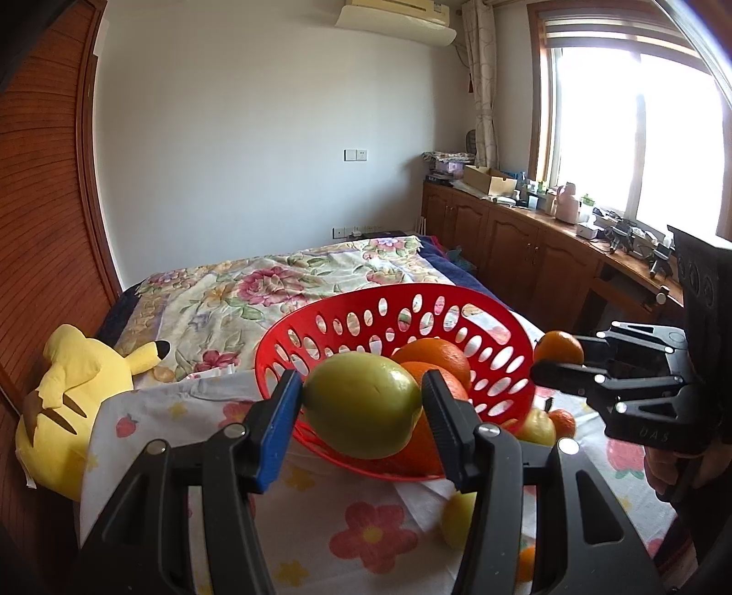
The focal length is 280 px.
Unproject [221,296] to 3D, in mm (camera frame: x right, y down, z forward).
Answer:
(-543, -26, 971)

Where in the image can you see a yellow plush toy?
[68, 403]

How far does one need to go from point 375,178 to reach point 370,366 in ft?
6.88

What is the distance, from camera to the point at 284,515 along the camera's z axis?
0.18 metres

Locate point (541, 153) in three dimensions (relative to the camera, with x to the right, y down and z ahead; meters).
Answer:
(1.185, -1.007, 1.408)

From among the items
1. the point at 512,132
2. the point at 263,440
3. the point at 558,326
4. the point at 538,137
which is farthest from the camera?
the point at 512,132

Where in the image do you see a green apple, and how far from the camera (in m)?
(362, 404), 0.102 m

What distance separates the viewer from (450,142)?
6.520 ft

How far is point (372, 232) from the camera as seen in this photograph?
2202 millimetres

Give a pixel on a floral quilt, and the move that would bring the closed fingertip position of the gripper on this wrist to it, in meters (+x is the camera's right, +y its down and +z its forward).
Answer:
(256,284), offset (-0.423, -0.110, 0.920)

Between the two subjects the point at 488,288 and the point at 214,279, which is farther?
the point at 488,288

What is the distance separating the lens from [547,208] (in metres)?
1.40

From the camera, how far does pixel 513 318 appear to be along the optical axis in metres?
0.25

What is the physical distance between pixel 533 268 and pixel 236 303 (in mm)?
1433

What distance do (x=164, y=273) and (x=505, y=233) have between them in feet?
5.96

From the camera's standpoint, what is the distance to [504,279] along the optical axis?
1547 millimetres

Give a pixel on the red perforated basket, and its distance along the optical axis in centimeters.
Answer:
(498, 366), 25.8 centimeters

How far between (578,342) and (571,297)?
4.231 feet

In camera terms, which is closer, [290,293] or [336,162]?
[290,293]

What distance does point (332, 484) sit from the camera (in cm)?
21.1

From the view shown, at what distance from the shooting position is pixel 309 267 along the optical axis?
1.18 metres
